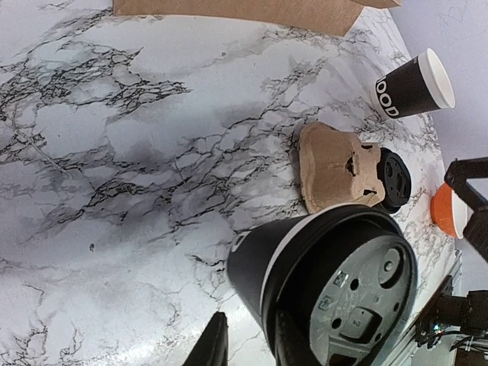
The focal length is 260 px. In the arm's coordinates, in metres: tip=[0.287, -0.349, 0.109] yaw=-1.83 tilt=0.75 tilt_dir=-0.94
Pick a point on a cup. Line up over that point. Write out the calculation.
Cup: at (417, 88)
Going straight down, the gripper lands at: (183, 275)
Gap right in the picture ≈ 0.263 m
Gap up in the picture ≈ 0.197 m
Picture right, in the arm's axes = (cos(yaw), sin(yaw)) = (cos(-1.83), sin(-1.83)) = (-0.256, -0.967)
Picture up, in the arm's axes = (-sin(yaw), cos(yaw)) = (0.967, -0.256)
Move = gap right × picture right + gap up × picture up = 0.263 × (-0.256, -0.967) + 0.197 × (0.967, -0.256) = (0.123, -0.305) m
Goal = tip + move = (0.287, -0.349) + (0.123, -0.305) = (0.410, -0.654) m
Distance to move = √(0.123² + (-0.305)²) = 0.329 m
Lined up before the move (within 0.02 m)? 0.329 ≥ 0.02, so no
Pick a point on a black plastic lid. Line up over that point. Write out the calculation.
Black plastic lid: at (393, 173)
Going straight down, the gripper lands at: (183, 275)
Gap right in the picture ≈ 0.258 m
Gap up in the picture ≈ 0.093 m
Picture right, in the arm's axes = (cos(yaw), sin(yaw)) = (cos(-1.83), sin(-1.83)) = (-0.256, -0.967)
Picture up, in the arm's axes = (-sin(yaw), cos(yaw)) = (0.967, -0.256)
Move = gap right × picture right + gap up × picture up = 0.258 × (-0.256, -0.967) + 0.093 × (0.967, -0.256) = (0.024, -0.273) m
Goal = tip + move = (0.287, -0.349) + (0.024, -0.273) = (0.311, -0.622) m
Distance to move = √(0.024² + (-0.273)²) = 0.274 m
Lined up before the move (within 0.02 m)? 0.274 ≥ 0.02, so no
